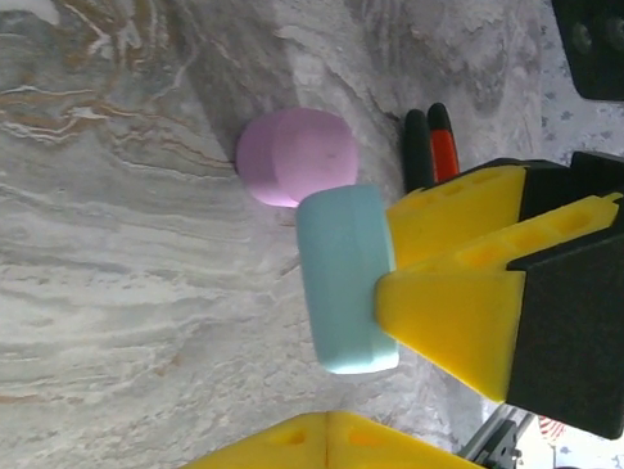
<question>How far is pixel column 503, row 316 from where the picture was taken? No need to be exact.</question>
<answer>About 114mm</answer>
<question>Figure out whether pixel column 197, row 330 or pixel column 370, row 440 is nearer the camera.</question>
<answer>Pixel column 370, row 440</answer>
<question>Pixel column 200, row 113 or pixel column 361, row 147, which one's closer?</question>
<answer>Pixel column 200, row 113</answer>
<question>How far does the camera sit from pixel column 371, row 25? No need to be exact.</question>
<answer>About 291mm</answer>
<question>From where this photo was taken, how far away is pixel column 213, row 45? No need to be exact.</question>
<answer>About 199mm</answer>
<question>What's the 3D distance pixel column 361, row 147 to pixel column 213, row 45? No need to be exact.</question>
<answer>About 111mm</answer>
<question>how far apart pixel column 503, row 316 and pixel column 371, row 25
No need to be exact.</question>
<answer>About 225mm</answer>
